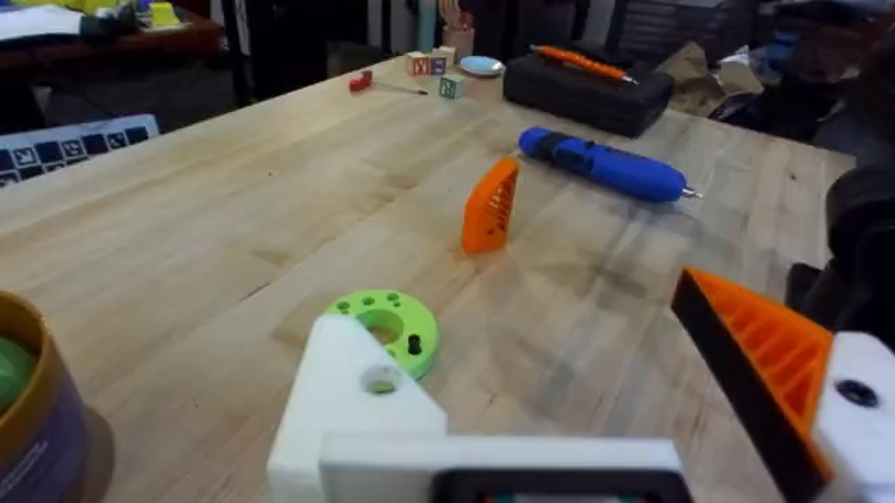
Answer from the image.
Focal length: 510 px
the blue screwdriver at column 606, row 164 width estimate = 4.6 centimeters
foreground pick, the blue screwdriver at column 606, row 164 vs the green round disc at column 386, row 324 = The green round disc
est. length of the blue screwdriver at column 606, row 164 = 22.7 centimeters
